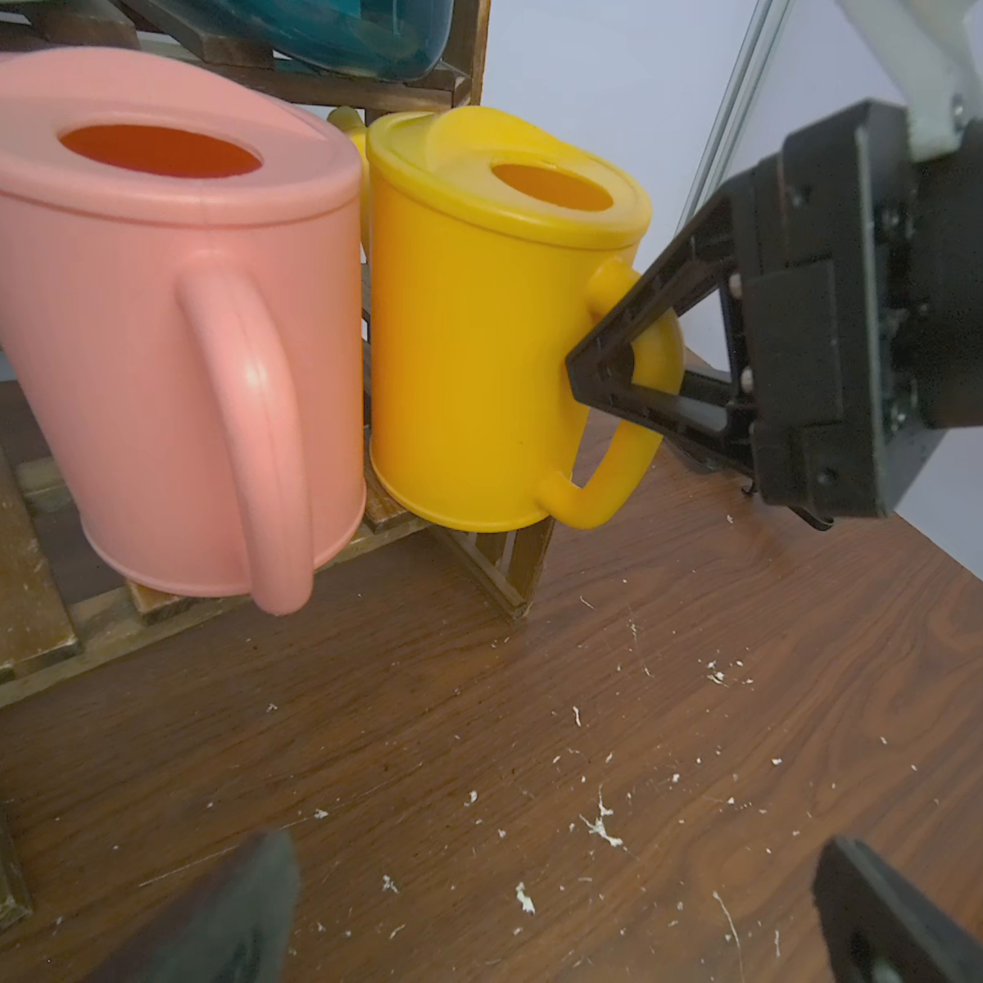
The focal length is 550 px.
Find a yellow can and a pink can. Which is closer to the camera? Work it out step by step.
Yellow can: at (502, 223), depth: about 16.4 cm
Pink can: at (147, 202), depth: about 10.9 cm
Depths: 10.9 < 16.4
Closer: pink can
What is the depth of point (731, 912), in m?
0.313
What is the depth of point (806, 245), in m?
0.112
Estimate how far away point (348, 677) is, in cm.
35.8
